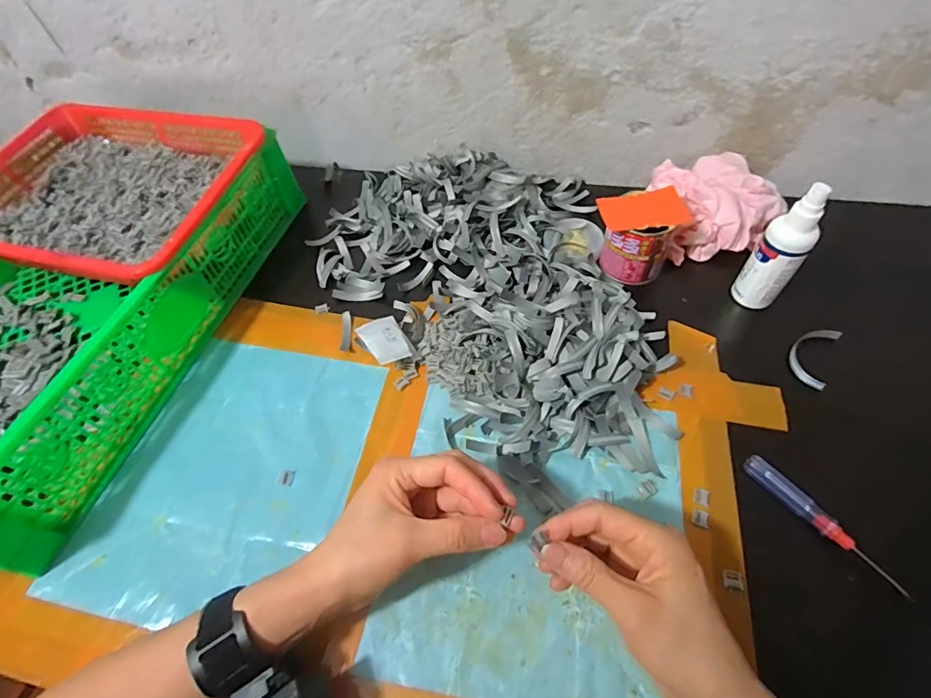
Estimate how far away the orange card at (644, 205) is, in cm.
45.7
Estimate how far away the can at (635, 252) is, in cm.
47.6
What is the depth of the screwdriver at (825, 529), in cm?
34.1
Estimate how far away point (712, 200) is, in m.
0.475
